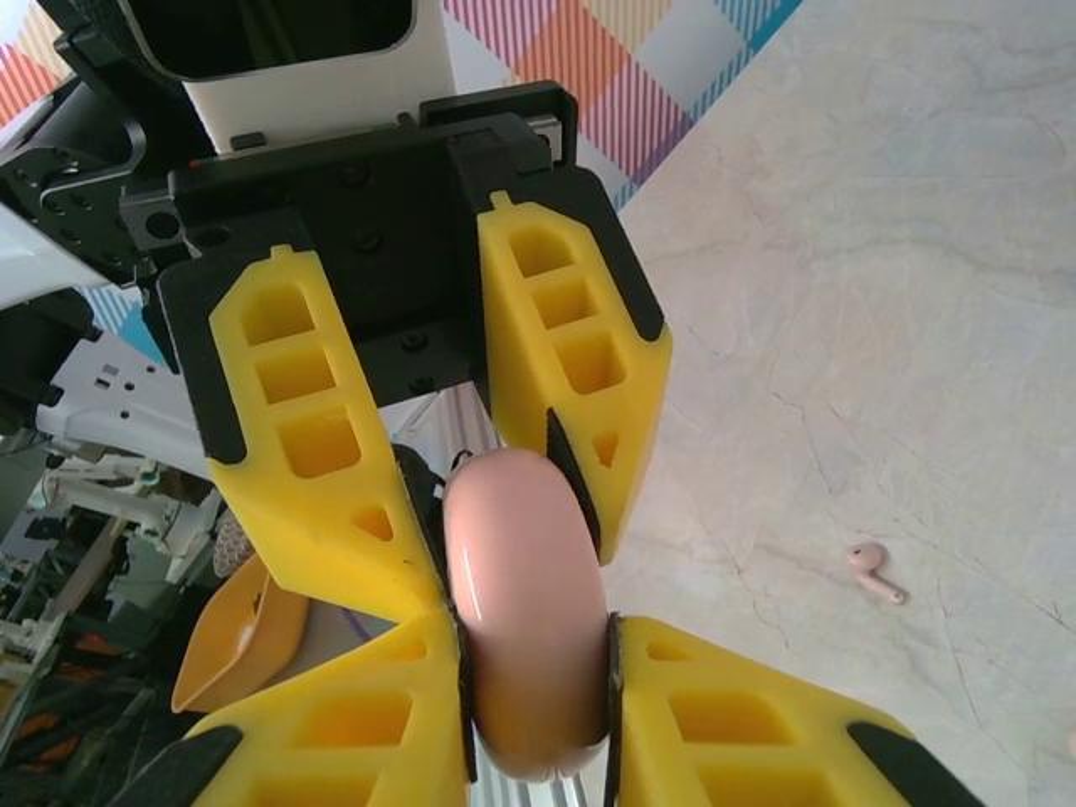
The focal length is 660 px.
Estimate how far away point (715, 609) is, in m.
0.373
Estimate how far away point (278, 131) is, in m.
0.134
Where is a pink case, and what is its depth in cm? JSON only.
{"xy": [522, 607], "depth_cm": 8.0}
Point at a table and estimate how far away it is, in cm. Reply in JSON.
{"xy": [876, 303], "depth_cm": 38.5}
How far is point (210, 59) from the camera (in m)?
0.115
